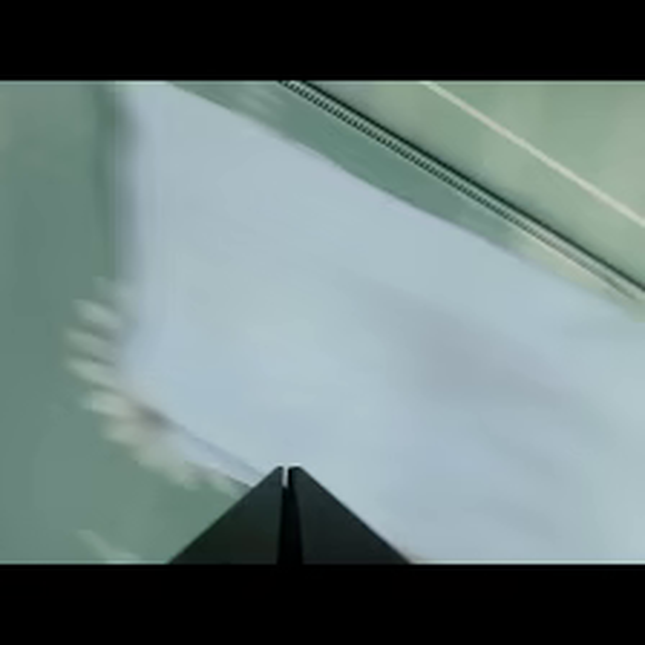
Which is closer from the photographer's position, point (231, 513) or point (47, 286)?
point (231, 513)

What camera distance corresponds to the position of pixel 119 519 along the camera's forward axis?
46.3 cm

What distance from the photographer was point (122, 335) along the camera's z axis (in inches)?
16.35

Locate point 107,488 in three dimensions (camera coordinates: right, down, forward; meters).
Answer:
(-0.119, 0.090, 0.456)

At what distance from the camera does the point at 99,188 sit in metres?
0.396

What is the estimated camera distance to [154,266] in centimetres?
40.4

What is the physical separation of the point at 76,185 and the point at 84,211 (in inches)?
0.68

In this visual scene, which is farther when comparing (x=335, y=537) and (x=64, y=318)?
(x=64, y=318)

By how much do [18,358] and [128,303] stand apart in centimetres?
8.7

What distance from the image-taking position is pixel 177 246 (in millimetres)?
401

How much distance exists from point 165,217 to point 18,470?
21.2 cm

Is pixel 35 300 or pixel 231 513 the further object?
pixel 35 300

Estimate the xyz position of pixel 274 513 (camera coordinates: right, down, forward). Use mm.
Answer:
(-1, 37, 158)

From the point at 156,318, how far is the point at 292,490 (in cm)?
26.1

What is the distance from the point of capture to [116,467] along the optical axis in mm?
450

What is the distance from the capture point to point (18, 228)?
0.406 metres

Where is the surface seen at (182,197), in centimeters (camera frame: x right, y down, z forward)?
(-5.8, -9.6, 39.3)

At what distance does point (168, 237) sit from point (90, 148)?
0.224ft

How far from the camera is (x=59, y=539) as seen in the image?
1.561 feet

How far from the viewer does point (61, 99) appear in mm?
386

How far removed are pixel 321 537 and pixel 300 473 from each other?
46 millimetres
